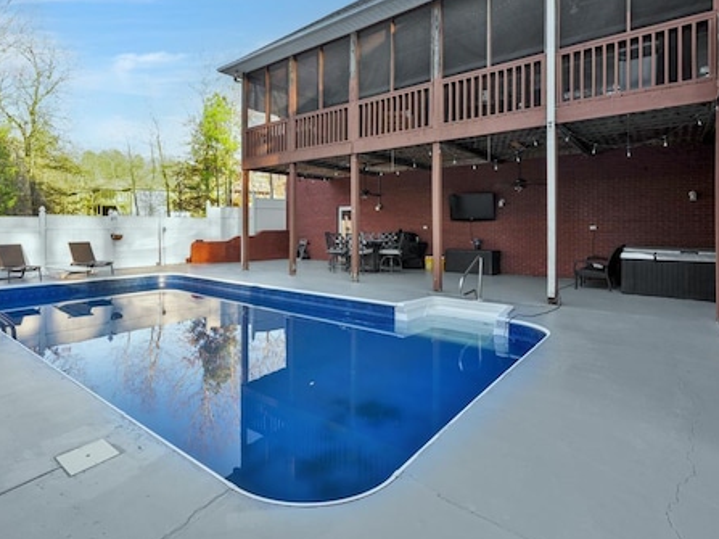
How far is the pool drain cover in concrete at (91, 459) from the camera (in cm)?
253.9
